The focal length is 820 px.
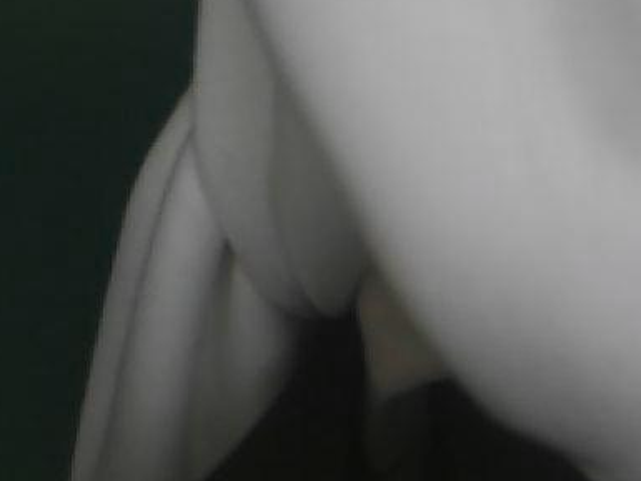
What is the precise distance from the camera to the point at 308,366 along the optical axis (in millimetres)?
104

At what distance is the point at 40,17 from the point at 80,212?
29mm

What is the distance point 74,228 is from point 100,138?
0.053 feet

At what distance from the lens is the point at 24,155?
12.8 cm

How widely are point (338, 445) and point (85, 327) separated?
0.064 metres

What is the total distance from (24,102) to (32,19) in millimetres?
13

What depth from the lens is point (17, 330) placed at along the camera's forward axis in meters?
0.142

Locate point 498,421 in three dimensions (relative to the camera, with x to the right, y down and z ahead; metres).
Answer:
(0.020, 0.020, 0.091)

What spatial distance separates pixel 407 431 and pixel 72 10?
0.072 m

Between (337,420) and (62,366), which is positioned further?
(62,366)

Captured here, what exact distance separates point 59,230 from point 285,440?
61mm

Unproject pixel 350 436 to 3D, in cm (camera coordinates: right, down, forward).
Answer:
(0.3, 2.1, 9.1)

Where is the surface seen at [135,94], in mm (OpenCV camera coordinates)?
(-26, -21, 117)

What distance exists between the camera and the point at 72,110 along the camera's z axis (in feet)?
0.400

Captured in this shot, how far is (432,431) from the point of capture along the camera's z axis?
0.321 ft

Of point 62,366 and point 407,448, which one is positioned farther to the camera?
point 62,366

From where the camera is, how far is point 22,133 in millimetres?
126

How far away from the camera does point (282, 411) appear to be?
0.093 metres

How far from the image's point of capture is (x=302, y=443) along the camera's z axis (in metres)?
0.087

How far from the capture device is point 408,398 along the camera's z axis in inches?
3.81
